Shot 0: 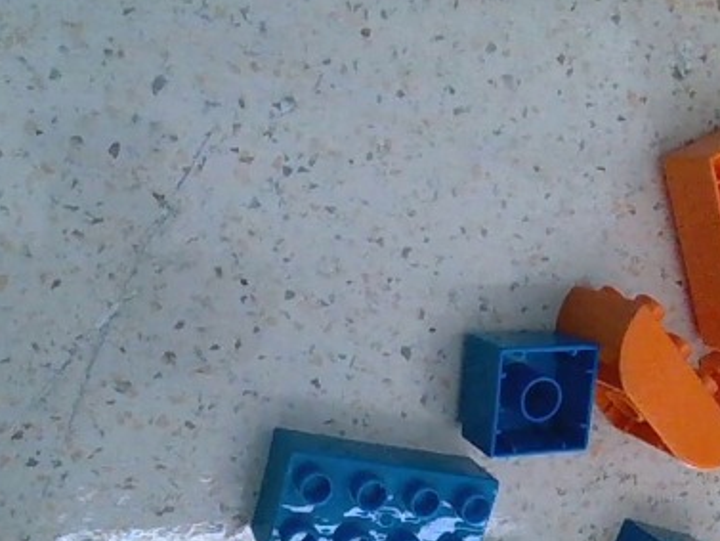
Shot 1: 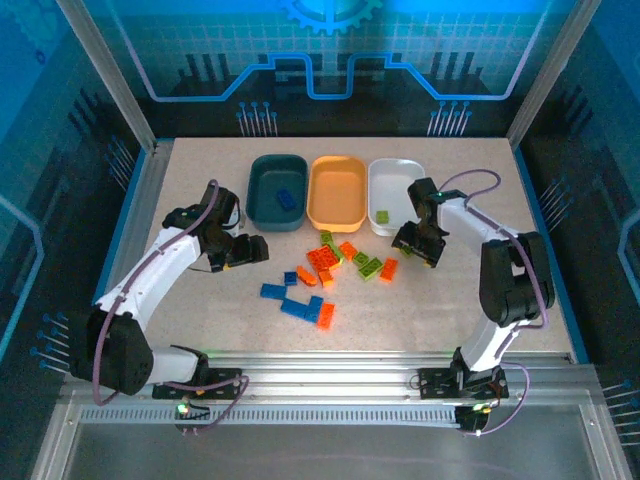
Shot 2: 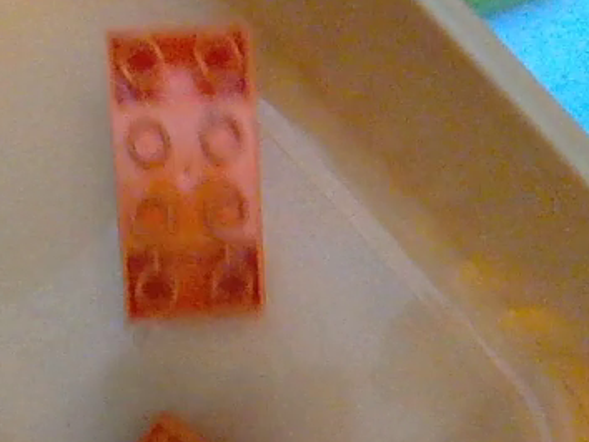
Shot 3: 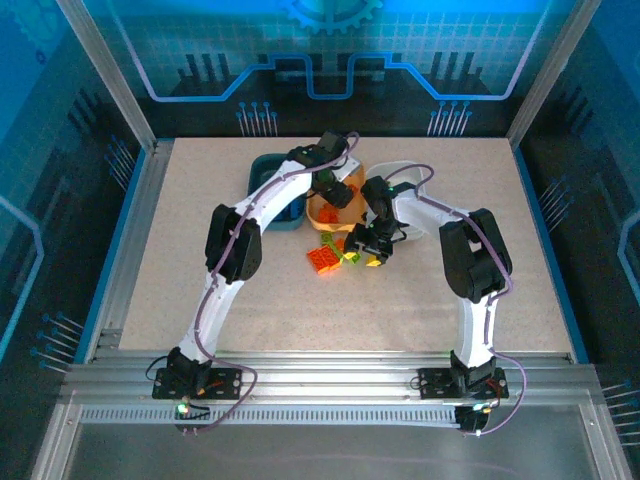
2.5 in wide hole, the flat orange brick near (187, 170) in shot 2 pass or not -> yes
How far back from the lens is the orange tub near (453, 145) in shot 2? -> Depth: 5.1 in.
